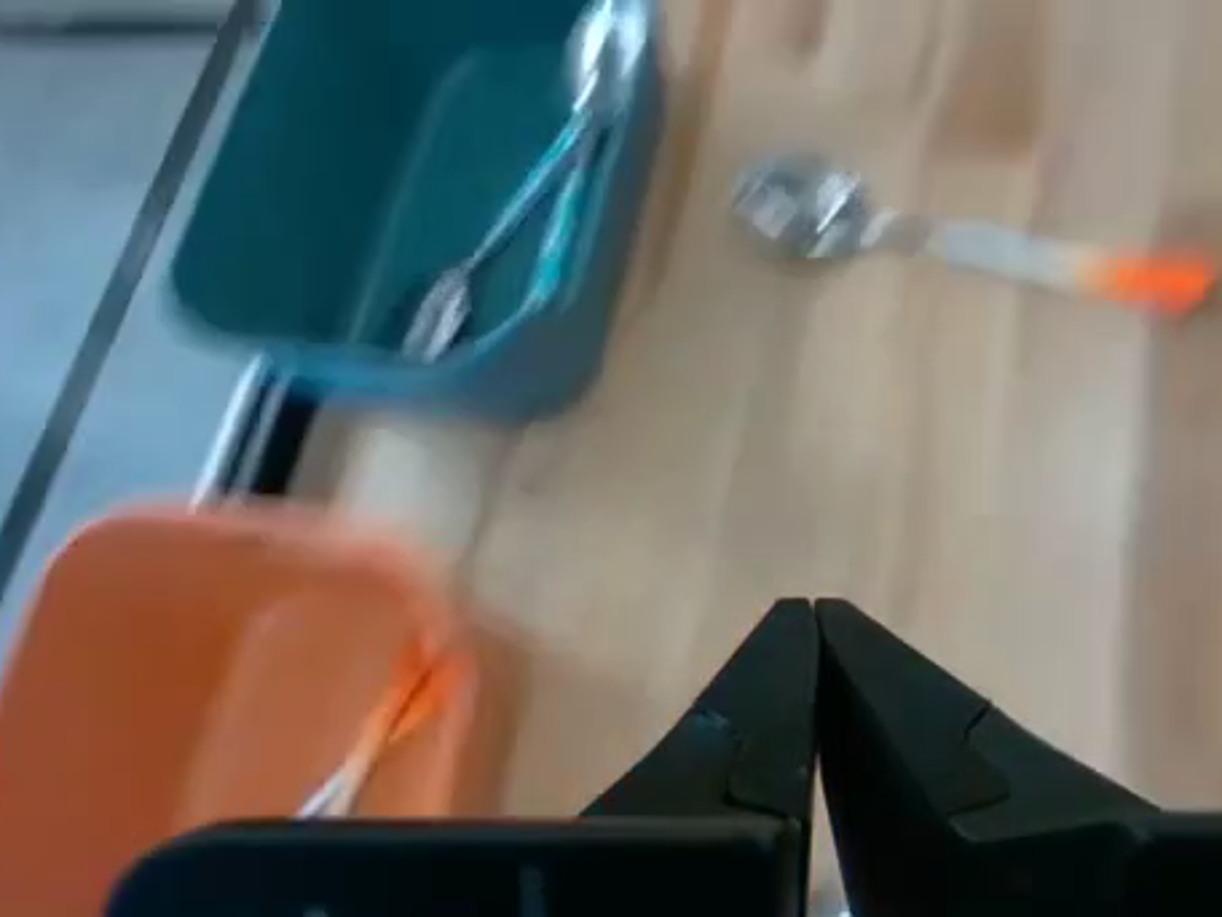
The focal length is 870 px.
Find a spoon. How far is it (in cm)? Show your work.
Pixel: (805, 210)
Endpoints: (737, 188), (1193, 307)
Size in the image = √((1193 − 737)² + (307 − 188)²) = 471 px
Physical size ≈ 16.4 cm
Distance from the camera = focal length × physical size ÷ size in the image = 870 × 16.4 ÷ 471 = 30.3 cm
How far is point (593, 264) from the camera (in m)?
0.30
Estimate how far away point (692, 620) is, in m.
0.30
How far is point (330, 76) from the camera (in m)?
0.35
